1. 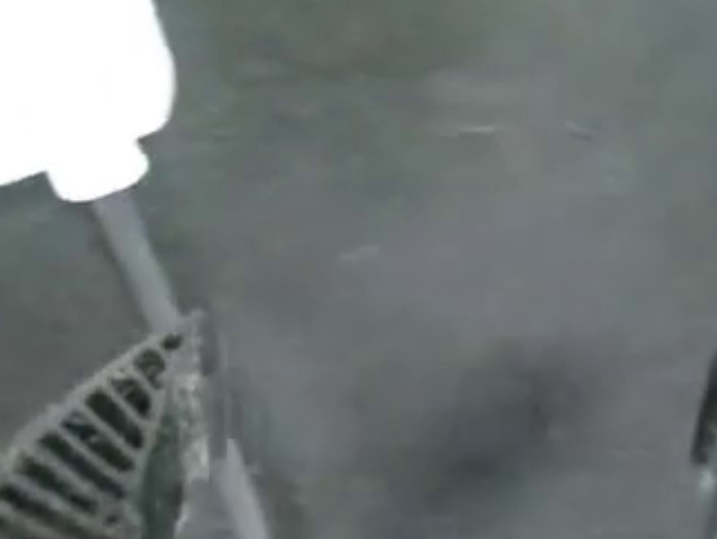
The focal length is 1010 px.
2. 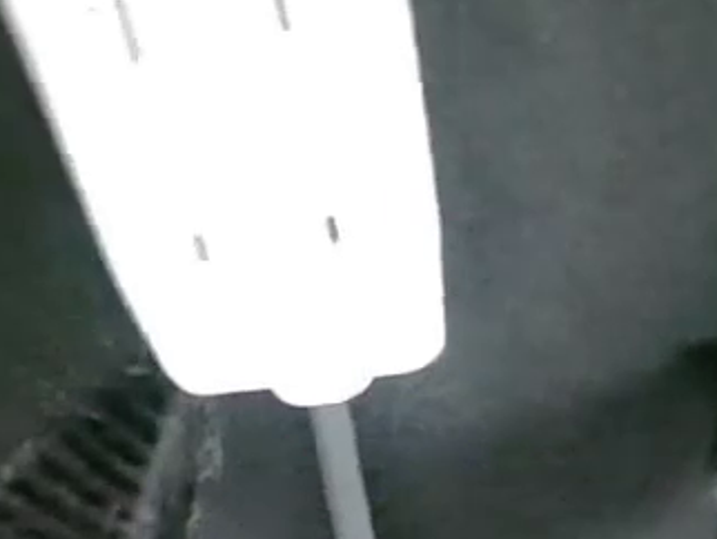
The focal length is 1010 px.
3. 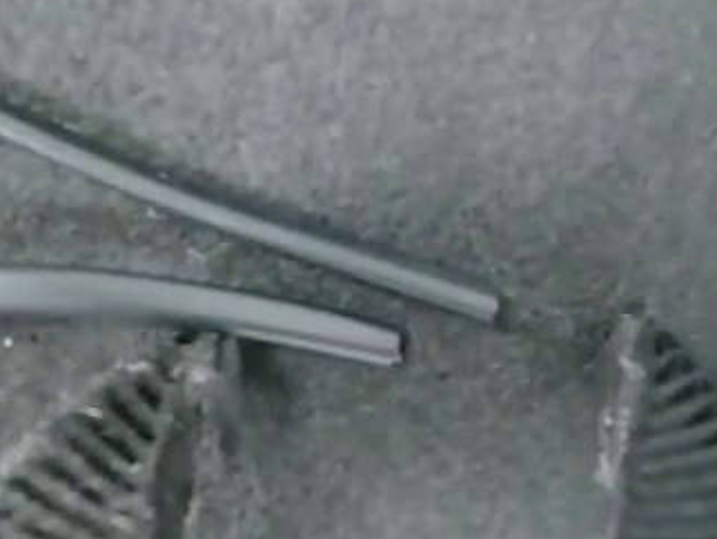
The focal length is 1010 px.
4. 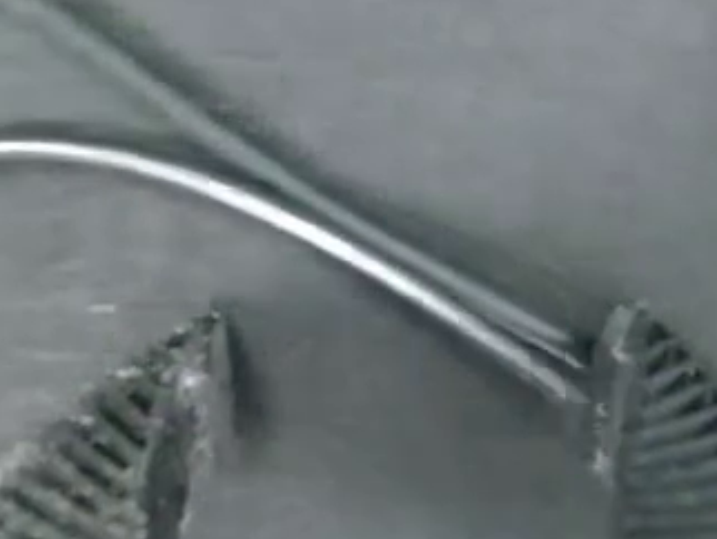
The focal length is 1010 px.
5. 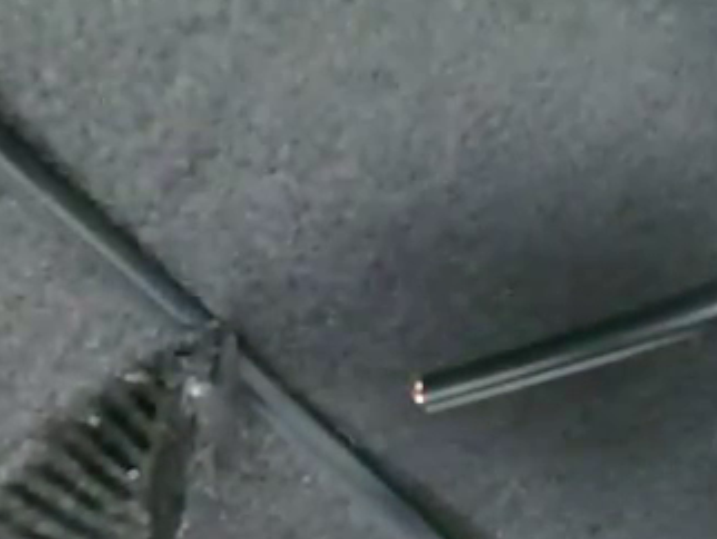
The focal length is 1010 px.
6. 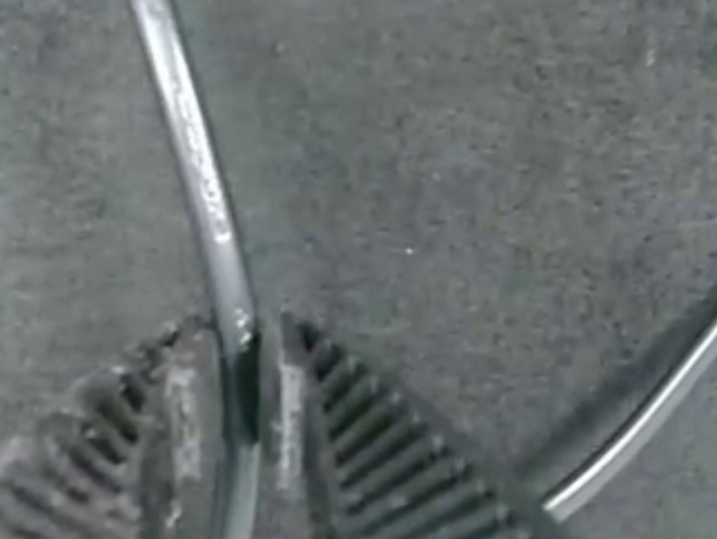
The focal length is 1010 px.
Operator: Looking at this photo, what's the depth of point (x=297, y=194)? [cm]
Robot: About 16.7cm from the camera.
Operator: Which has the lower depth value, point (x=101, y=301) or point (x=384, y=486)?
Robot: Point (x=384, y=486), by the look of it.
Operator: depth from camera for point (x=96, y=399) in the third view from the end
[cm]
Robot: Maybe 10.4cm.
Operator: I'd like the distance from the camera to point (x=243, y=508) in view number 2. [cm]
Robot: Point (x=243, y=508) in view number 2 sits about 14.1cm away.
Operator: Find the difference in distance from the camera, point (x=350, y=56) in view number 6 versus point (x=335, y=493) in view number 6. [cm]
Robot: Roughly 6.4cm.
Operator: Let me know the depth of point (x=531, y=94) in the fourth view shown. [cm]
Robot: 11.8cm from the camera.
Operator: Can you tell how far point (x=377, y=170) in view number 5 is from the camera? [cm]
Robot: Roughly 10.7cm.
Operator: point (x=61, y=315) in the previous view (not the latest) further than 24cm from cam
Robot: no
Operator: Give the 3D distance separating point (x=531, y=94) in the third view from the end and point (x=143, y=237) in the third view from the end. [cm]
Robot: roughly 4.9cm
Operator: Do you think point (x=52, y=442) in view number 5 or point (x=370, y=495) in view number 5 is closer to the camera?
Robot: It's point (x=52, y=442) in view number 5.
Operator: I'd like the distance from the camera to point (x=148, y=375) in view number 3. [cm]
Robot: Estimated at 11.1cm.
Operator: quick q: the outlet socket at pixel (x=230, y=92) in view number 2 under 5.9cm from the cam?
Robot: no
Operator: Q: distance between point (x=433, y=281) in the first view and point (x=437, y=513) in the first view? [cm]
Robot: About 4.5cm apart.
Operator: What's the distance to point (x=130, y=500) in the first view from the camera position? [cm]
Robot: I'd say 9.6cm.
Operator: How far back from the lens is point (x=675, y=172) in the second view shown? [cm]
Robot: Looks like 11.0cm.
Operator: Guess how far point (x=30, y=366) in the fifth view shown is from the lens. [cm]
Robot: Roughly 11.8cm from the viewpoint.
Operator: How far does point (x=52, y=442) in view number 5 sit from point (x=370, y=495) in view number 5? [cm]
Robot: About 4.5cm.
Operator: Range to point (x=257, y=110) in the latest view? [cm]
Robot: 16.2cm from the camera.
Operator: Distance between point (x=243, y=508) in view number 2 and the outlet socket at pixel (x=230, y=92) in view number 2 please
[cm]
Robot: The distance is about 6.5cm.
